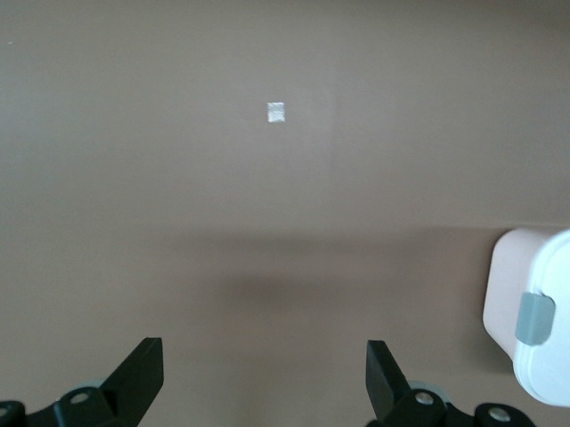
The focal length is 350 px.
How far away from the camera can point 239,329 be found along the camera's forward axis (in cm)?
59.3

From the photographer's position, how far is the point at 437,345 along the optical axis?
593 mm

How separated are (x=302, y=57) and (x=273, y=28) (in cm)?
6.0

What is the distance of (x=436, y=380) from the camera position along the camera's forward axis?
0.603 m

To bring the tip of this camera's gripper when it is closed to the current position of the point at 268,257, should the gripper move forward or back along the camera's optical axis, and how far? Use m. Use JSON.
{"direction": "forward", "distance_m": 0.409}

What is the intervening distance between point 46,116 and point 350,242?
52.6 centimetres

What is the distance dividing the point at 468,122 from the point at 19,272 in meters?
0.781

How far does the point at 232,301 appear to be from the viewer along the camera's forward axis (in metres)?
0.585

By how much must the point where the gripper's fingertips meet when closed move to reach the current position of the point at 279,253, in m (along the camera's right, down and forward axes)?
(-0.004, -0.003, 0.408)

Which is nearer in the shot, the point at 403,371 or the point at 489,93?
the point at 489,93

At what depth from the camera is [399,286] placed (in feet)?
1.897

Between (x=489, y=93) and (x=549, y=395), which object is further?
(x=489, y=93)

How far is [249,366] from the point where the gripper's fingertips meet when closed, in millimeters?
486

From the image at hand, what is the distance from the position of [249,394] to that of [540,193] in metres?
0.596

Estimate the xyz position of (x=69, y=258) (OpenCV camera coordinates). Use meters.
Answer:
(-0.367, 0.069, 0.577)

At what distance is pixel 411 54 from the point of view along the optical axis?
20.57 inches

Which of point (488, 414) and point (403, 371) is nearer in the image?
point (488, 414)

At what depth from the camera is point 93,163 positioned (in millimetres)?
553

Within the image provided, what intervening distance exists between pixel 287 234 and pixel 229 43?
31.0 cm

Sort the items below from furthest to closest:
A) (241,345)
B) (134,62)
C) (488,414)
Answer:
1. (241,345)
2. (134,62)
3. (488,414)

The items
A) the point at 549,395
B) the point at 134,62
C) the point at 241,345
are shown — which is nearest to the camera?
the point at 549,395

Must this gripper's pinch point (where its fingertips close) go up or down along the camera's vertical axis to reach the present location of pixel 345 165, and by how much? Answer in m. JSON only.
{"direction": "up", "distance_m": 0.144}

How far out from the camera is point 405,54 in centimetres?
52.3

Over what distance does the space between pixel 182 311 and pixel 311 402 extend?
0.281 m

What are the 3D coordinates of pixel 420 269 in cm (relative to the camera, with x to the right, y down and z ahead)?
(22.2, 8.6, 57.3)

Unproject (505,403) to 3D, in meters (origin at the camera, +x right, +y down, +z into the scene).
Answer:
(0.387, 0.331, 0.608)

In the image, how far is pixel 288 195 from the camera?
0.557 m
